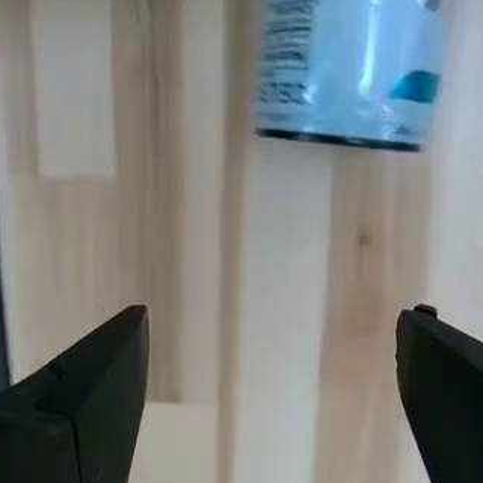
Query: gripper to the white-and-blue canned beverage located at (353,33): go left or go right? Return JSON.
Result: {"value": "right"}
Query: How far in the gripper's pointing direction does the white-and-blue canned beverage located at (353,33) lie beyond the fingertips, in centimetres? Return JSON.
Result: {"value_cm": 4.5}
